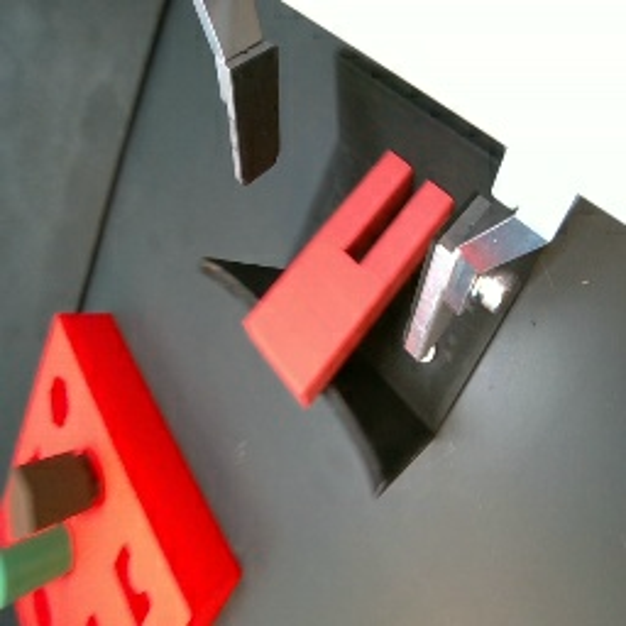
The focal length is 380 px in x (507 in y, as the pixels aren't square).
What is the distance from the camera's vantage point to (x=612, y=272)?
164 millimetres

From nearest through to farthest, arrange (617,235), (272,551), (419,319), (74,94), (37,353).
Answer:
1. (419,319)
2. (617,235)
3. (272,551)
4. (74,94)
5. (37,353)

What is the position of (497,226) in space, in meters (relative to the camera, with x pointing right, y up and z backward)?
(0.048, 0.017, -0.094)

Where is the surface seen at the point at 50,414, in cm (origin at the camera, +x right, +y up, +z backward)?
(-23.2, -6.8, -34.5)

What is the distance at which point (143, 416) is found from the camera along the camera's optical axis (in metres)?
0.32

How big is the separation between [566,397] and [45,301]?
44.9 cm

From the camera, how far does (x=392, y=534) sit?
219mm

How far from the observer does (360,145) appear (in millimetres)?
218

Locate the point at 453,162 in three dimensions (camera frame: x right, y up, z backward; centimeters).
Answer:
(6.7, 5.2, -17.2)

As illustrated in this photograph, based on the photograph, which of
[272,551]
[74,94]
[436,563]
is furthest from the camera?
[74,94]

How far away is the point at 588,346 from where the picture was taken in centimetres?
16.9

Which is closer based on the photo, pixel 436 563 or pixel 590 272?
pixel 590 272

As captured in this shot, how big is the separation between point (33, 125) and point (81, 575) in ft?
0.97

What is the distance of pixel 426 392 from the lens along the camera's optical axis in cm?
20.1

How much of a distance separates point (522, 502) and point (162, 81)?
0.35m

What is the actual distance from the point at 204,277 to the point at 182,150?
0.09 meters

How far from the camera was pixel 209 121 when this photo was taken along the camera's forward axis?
30.1 cm

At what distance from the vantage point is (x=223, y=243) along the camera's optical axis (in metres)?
0.29

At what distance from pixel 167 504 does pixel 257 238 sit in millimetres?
162

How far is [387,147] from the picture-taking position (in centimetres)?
20.1

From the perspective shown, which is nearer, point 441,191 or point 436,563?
point 441,191

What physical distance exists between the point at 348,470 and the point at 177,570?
0.13m

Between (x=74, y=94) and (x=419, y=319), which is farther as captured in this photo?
(x=74, y=94)
